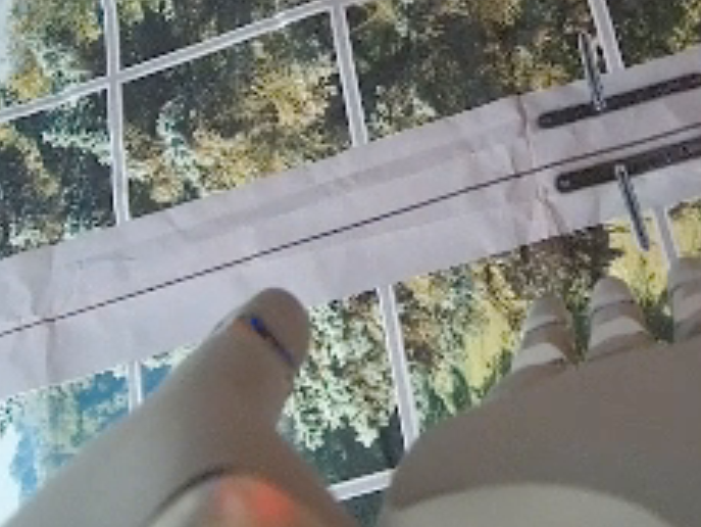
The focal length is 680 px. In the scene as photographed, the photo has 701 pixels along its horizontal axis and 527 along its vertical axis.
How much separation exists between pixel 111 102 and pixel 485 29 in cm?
31.4

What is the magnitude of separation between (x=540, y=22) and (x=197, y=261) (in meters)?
0.307

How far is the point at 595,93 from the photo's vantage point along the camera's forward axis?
18.17 inches

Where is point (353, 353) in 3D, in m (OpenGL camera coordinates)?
(0.007, -0.056, -0.498)

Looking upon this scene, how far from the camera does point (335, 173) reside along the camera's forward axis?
1.720 ft

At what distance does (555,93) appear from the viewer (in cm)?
47.1

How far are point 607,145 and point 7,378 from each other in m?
0.474

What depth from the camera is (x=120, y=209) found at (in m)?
0.589

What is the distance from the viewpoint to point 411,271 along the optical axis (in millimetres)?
489

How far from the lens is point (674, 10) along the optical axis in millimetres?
451

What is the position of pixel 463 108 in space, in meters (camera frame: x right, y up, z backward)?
(0.085, 0.106, -0.493)

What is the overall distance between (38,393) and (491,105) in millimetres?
388

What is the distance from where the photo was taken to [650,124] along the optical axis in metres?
0.445

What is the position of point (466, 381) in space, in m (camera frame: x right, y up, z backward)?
(0.081, -0.072, -0.466)

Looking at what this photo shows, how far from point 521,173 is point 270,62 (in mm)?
223

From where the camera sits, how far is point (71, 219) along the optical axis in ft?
1.983

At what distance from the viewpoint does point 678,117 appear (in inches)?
17.27

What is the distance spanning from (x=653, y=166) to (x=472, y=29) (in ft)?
0.555
